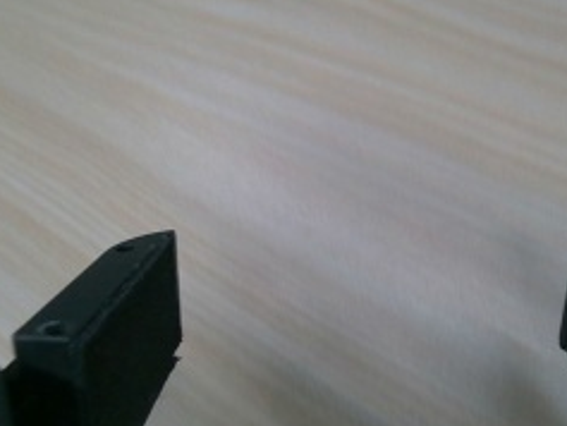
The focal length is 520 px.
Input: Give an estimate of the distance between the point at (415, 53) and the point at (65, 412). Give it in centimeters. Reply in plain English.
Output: The point at (65, 412) lies at a distance from the point at (415, 53) of about 14.0 centimeters.
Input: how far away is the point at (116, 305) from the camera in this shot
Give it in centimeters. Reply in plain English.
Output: The point at (116, 305) is at a depth of 7.2 centimeters.
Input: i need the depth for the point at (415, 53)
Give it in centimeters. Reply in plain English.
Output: The range from the camera to the point at (415, 53) is 16.2 centimeters.
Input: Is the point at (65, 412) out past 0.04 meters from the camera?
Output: Yes.
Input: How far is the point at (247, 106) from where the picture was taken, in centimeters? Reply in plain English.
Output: The z-distance from the camera to the point at (247, 106) is 16.1 centimeters.
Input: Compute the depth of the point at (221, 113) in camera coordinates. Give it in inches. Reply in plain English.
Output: The point at (221, 113) lies at roughly 6.3 inches from the camera.
